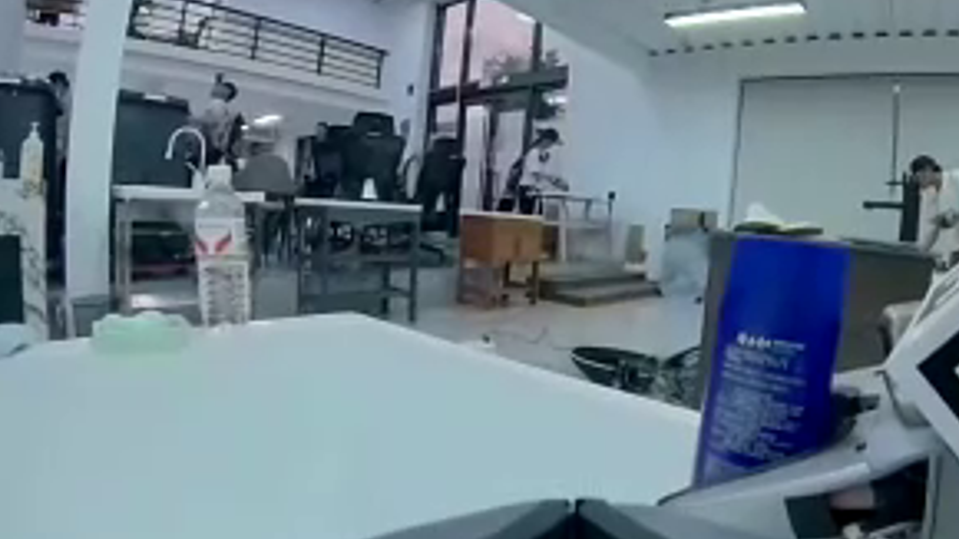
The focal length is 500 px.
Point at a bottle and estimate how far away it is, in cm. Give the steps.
Pixel: (775, 358)
Edge pixels: (708, 357), (833, 369)
Size in pixels = sqrt((833 - 708)^2 + (369 - 357)^2) = 126 px
Real size ≈ 5.7 cm
Distance from the camera = focal length * real size / size in pixels = 500 * 5.7 / 126 = 22.6 cm
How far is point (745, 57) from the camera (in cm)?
484.9
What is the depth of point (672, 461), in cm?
41.8
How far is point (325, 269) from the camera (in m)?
3.074
